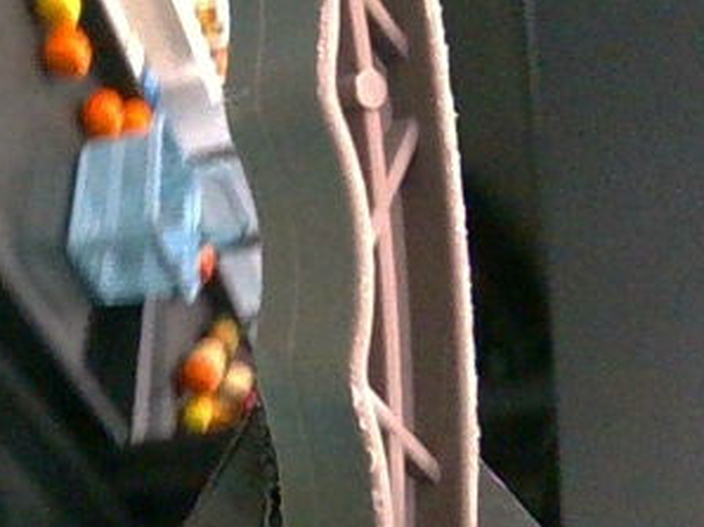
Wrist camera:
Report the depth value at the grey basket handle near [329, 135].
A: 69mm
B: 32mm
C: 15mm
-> A
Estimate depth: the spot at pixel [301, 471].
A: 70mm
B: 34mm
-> A
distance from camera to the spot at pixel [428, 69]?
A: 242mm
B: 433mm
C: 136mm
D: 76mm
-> D
